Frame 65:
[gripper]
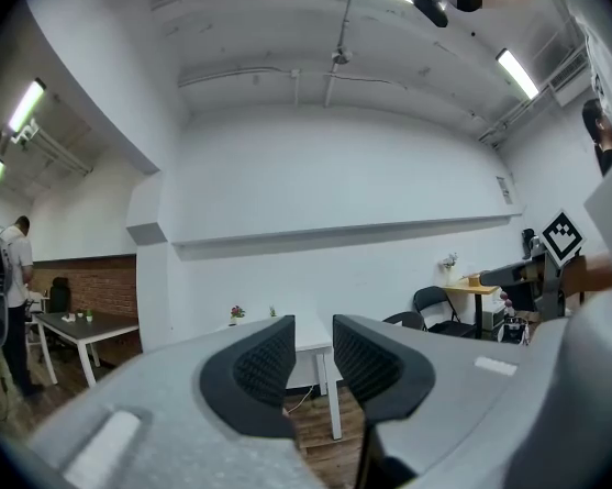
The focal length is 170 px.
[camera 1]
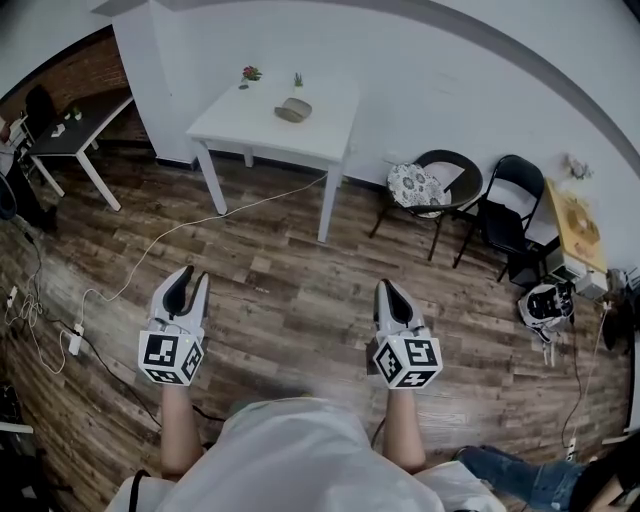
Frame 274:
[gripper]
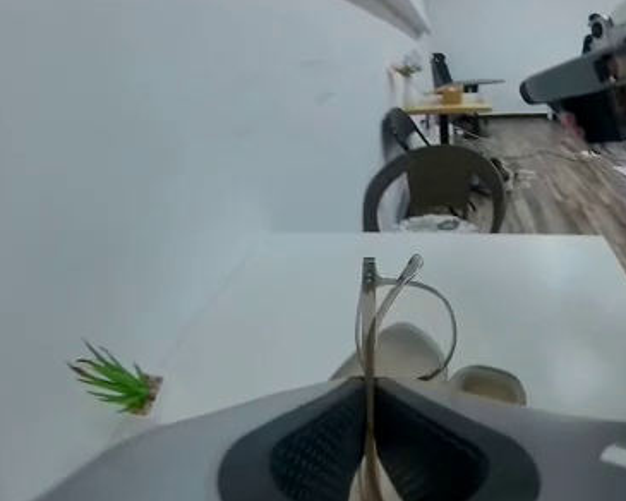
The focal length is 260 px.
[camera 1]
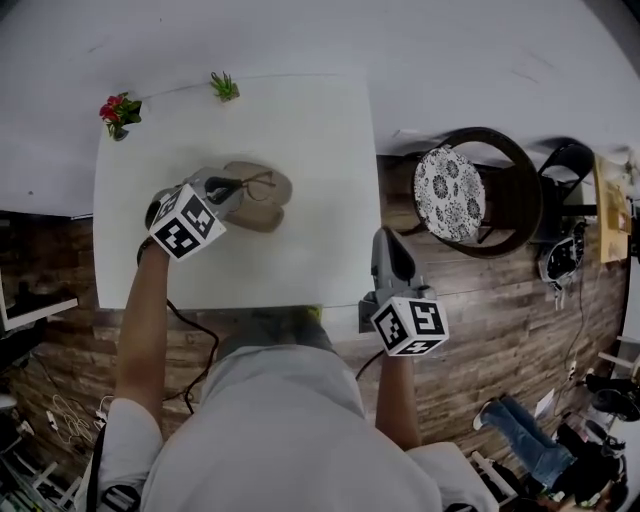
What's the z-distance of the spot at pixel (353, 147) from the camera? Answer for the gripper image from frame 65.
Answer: around 1.62 meters
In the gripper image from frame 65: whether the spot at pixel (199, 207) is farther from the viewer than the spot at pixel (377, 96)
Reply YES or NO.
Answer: NO
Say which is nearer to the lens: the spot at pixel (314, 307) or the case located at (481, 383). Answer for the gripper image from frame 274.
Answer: the case located at (481, 383)
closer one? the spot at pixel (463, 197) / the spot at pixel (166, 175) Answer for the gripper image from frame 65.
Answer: the spot at pixel (166, 175)
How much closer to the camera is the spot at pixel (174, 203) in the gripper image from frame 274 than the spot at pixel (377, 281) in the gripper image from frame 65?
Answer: 1.15 meters
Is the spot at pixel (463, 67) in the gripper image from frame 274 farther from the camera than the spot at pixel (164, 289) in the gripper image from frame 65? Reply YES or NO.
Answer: YES
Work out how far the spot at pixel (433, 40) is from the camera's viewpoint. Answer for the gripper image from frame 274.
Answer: around 2.86 meters
